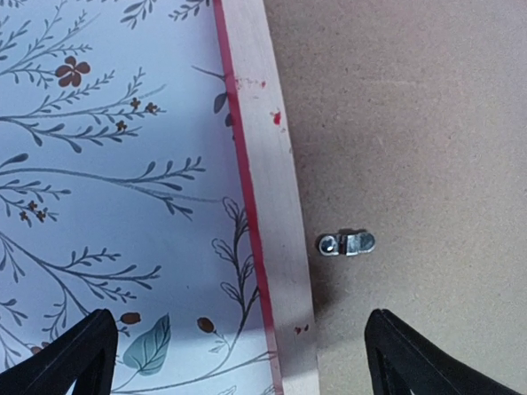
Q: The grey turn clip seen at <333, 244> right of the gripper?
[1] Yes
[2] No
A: 1
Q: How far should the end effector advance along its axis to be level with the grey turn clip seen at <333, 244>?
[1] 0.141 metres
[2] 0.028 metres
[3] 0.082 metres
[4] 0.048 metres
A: 2
